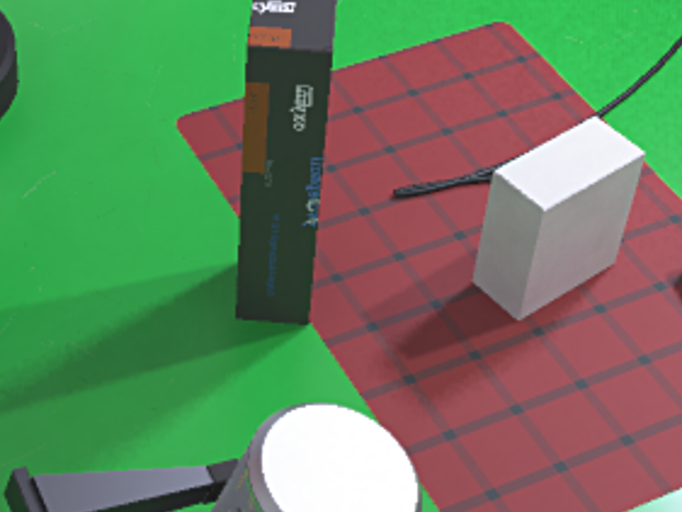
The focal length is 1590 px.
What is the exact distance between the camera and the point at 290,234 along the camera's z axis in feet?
2.673

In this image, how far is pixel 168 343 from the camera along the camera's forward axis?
84.9 centimetres

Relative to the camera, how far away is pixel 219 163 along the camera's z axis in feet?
3.116

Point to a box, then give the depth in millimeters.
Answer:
(282,151), 774 millimeters

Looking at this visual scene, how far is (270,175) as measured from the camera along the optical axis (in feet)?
2.578
